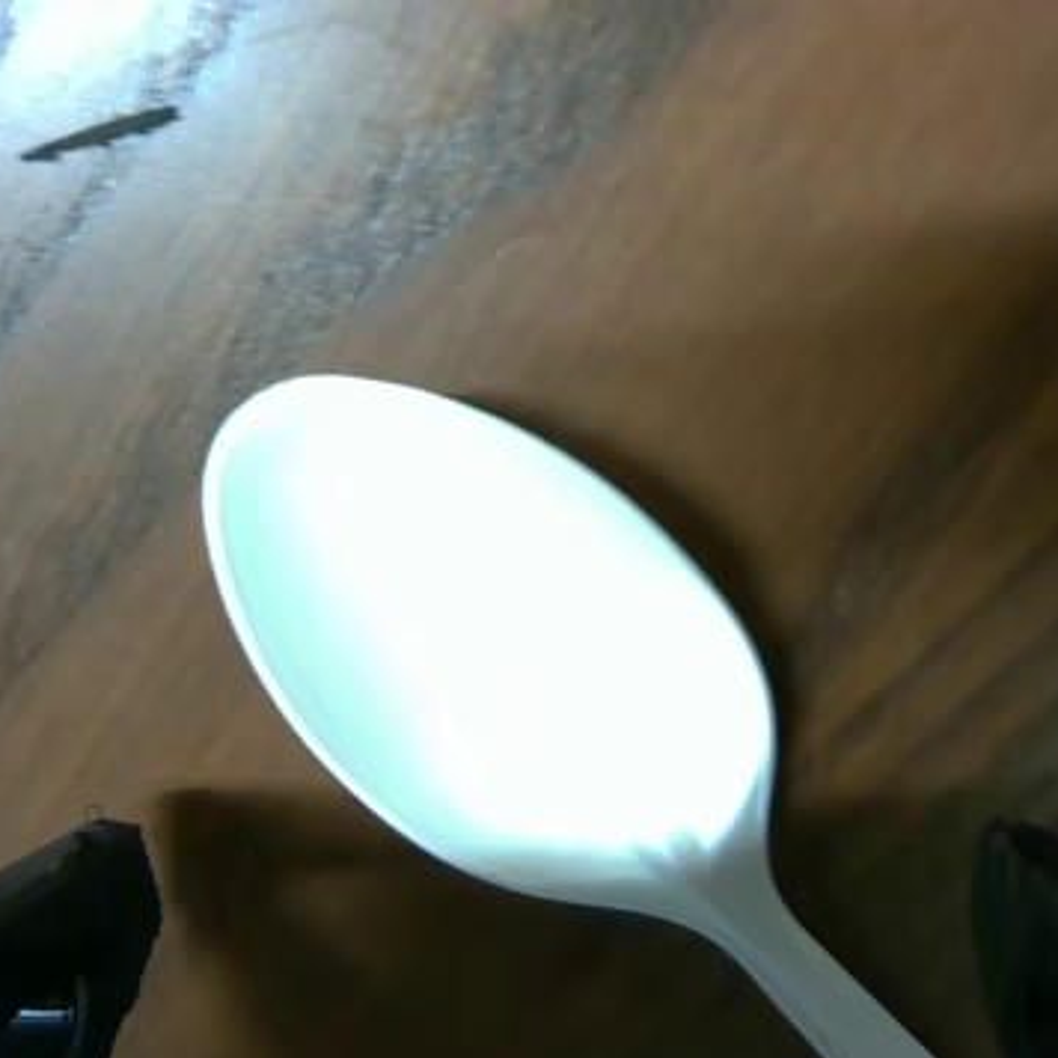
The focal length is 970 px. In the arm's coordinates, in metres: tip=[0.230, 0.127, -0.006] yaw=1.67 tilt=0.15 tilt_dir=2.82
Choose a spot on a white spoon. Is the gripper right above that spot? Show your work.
White spoon: at (500, 652)
Spot straight below the gripper: (537, 842)
Error right in the image ≈ -0.004 m
Error up in the image ≈ 0.021 m
Image right, in the arm's axes = (cos(yaw), sin(yaw)) = (cos(1.67), sin(1.67)) = (-0.099, 0.995)
Image up, in the arm's axes = (-sin(yaw), cos(yaw)) = (-0.995, -0.099)
Move = error right × image right + error up × image up = -0.004 × (-0.099, 0.995) + 0.021 × (-0.995, -0.099) = (-0.020, -0.006) m
Target = tip + move = (0.230, 0.127) + (-0.020, -0.006) = (0.210, 0.121) m
Distance to move = √((-0.020)² + (-0.006)²) = 0.021 m
Lined up (within 0.02 m)? 0.021 ≥ 0.02, so no
